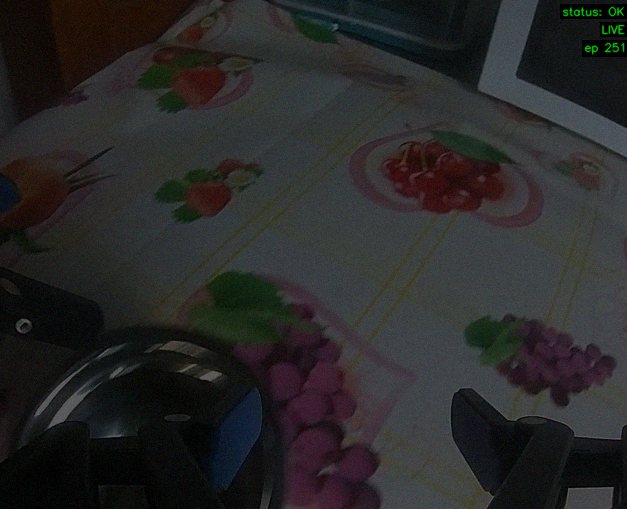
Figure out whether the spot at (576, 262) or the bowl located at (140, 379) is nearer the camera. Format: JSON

{"answer": "bowl located at (140, 379)"}

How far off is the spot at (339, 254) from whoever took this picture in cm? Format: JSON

{"answer_cm": 37.3}

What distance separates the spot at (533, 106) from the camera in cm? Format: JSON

{"answer_cm": 56.6}

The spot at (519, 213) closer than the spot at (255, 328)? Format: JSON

{"answer": false}

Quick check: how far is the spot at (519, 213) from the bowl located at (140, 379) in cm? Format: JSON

{"answer_cm": 35.0}

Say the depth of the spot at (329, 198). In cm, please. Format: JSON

{"answer_cm": 41.9}

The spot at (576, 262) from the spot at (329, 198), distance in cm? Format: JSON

{"answer_cm": 22.3}

